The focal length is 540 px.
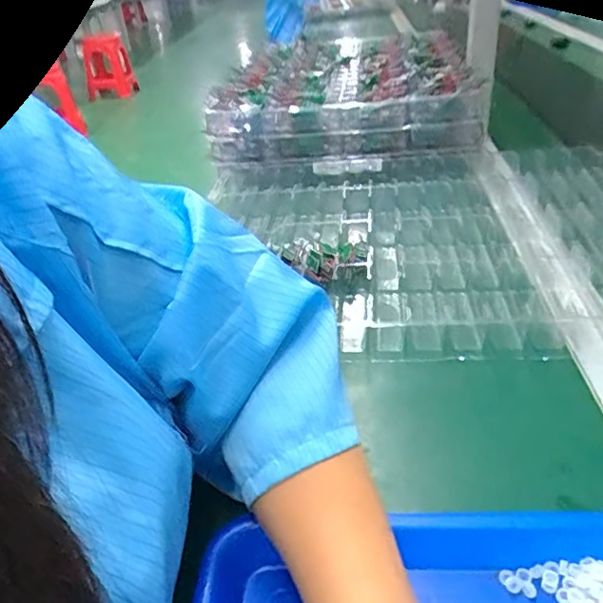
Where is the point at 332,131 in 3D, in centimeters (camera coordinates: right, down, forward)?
(4.4, -23.9, 75.5)

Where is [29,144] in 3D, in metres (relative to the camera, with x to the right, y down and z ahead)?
(-0.114, -0.066, 0.225)

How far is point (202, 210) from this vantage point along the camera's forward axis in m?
0.30

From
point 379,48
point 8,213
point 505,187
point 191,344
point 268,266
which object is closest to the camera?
point 8,213

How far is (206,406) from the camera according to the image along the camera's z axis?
27.4 centimetres

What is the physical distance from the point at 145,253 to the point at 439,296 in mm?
325

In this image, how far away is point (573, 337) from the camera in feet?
1.45

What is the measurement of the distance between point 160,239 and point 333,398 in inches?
4.82

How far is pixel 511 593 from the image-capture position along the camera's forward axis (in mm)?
281

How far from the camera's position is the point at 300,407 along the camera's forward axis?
27.7 centimetres

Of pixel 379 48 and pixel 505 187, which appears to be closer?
pixel 505 187

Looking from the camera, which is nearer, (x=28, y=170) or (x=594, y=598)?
(x=28, y=170)

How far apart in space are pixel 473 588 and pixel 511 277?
29.1cm

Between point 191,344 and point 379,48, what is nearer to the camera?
point 191,344

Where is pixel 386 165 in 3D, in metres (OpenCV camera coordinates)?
(0.119, -0.190, 0.750)

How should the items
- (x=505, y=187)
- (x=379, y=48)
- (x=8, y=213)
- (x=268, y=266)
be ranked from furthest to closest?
1. (x=379, y=48)
2. (x=505, y=187)
3. (x=268, y=266)
4. (x=8, y=213)

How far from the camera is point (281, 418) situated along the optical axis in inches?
10.87

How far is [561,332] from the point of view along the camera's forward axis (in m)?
0.44

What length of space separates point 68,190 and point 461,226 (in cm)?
44.9

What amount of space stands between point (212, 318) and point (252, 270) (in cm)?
4.3

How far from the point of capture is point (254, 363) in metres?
0.28

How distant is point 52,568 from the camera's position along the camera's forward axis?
0.17m

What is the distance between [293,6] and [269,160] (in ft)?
6.67
